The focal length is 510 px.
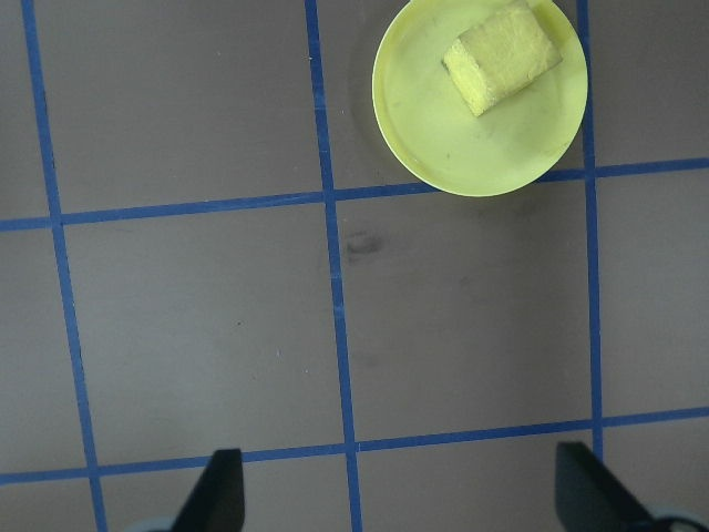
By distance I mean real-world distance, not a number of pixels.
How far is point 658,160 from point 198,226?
0.420m

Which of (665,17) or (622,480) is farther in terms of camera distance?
(622,480)

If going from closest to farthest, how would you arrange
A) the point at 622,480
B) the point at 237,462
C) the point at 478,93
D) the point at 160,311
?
1. the point at 237,462
2. the point at 478,93
3. the point at 160,311
4. the point at 622,480

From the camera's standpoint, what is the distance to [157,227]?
18.09 inches

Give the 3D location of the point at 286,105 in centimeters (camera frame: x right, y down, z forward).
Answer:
(-6.4, -14.0, 45.0)

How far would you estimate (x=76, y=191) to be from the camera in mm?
454

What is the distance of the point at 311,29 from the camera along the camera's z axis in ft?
1.454

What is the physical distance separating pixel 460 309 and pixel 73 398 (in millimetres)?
369

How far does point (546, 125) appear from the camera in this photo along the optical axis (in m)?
0.452

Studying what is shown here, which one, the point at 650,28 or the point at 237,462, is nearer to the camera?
the point at 237,462

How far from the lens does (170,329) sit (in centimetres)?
47.1

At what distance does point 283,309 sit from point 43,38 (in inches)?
12.30

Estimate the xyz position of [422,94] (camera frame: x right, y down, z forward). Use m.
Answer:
(0.056, -0.150, 0.449)

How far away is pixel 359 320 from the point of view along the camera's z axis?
1.557ft

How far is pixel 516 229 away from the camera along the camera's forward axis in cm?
46.8

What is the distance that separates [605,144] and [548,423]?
0.266 metres

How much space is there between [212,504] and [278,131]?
1.247 ft

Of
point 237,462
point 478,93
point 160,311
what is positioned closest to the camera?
point 237,462

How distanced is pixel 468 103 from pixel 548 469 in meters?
0.354

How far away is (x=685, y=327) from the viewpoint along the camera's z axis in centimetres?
48.4

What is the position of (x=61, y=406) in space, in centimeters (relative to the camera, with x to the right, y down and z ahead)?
(-27.8, 13.1, 47.7)

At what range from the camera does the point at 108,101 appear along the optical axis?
446 millimetres
